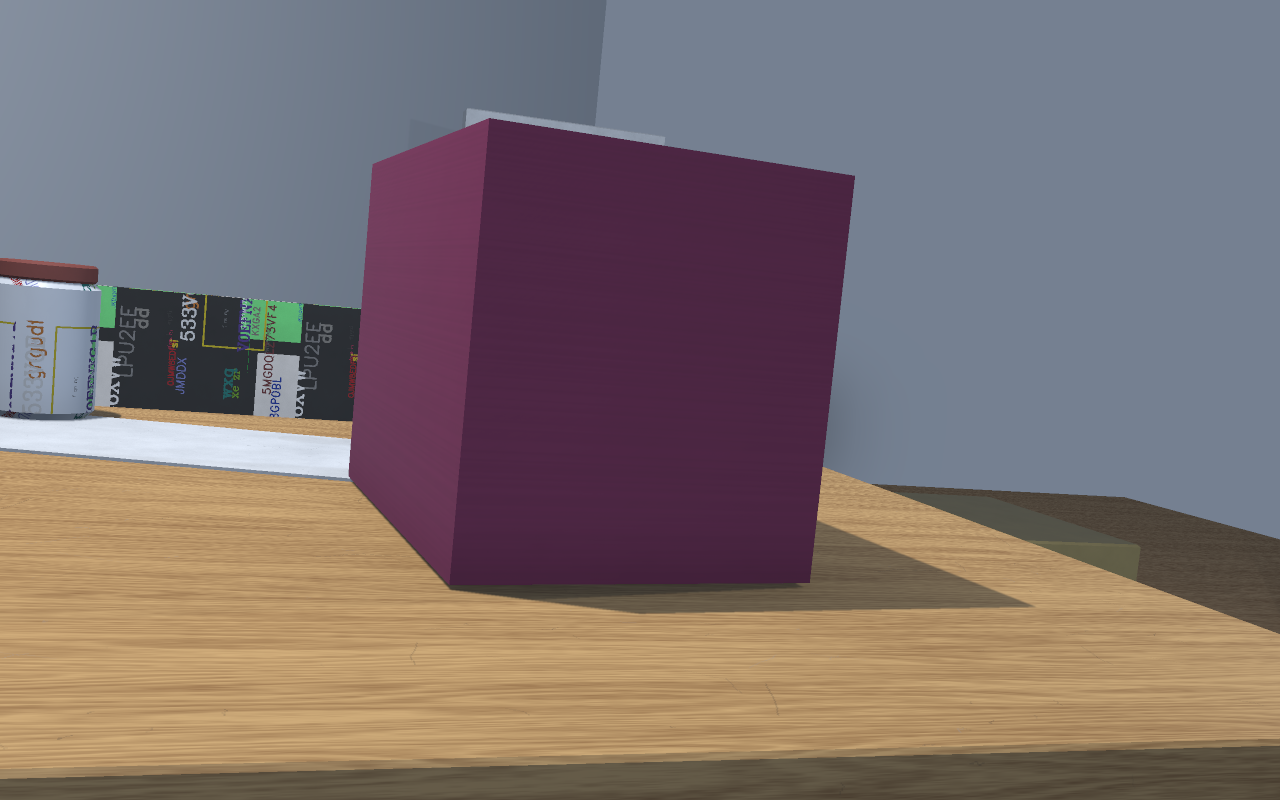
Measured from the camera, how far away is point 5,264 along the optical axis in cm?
94.2

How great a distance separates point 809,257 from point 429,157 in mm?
217

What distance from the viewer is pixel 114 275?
3452mm

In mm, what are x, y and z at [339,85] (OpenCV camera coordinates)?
(-1079, -1129, 4197)

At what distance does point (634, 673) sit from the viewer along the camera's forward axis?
1.506 ft

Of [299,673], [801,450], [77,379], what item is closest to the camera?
[299,673]

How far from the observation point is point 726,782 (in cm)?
38.6

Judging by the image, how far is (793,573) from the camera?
24.86 inches

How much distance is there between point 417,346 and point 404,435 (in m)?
0.054

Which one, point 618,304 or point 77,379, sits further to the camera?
point 77,379

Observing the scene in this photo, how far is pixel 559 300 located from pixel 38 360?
0.587m

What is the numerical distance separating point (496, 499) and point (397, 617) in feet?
0.269

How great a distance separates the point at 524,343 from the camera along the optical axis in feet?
1.830

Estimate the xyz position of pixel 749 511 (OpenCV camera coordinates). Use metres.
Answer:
(0.058, 0.059, 0.616)

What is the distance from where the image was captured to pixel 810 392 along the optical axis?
623 millimetres

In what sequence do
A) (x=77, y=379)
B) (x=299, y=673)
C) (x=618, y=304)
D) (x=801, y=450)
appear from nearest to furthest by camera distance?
(x=299, y=673) → (x=618, y=304) → (x=801, y=450) → (x=77, y=379)

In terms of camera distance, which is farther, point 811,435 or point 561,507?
point 811,435

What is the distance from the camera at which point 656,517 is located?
1.954 feet

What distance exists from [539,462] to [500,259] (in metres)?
0.100

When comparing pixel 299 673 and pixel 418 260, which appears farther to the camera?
pixel 418 260

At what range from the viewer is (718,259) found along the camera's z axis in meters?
0.593

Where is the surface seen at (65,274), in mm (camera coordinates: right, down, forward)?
(-466, -102, 949)

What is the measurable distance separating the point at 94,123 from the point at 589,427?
3250 millimetres
